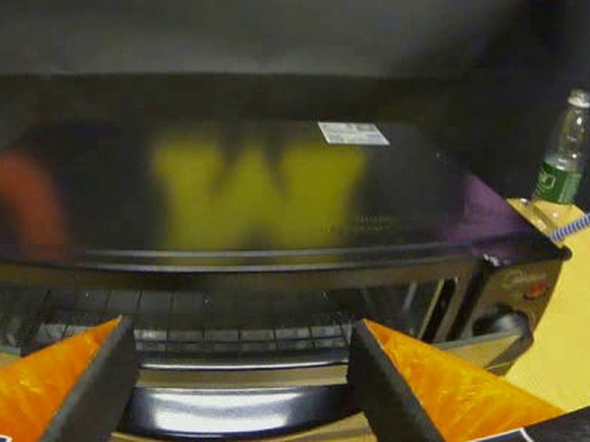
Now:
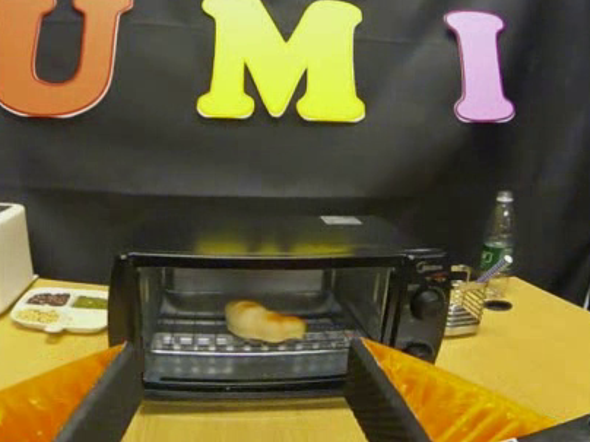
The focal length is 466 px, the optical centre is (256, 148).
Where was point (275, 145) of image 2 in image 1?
[259, 3]
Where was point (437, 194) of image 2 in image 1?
[478, 80]
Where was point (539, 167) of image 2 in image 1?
out of view
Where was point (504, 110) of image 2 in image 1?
out of view
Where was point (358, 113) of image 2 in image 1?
out of view
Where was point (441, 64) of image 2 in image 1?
out of view
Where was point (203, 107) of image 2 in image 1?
out of view
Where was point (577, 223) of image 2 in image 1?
out of view
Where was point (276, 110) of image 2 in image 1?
out of view
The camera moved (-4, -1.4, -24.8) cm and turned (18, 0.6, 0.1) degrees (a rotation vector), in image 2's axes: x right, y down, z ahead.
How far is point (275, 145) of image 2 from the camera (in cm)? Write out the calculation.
In image 1: (259, 3)
Lens distortion: too large to triangulate
Depth by eye ≈ 87.5 cm
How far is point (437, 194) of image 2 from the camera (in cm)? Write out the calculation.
In image 1: (478, 80)
Lens distortion: too large to triangulate
Depth by eye ≈ 91.8 cm
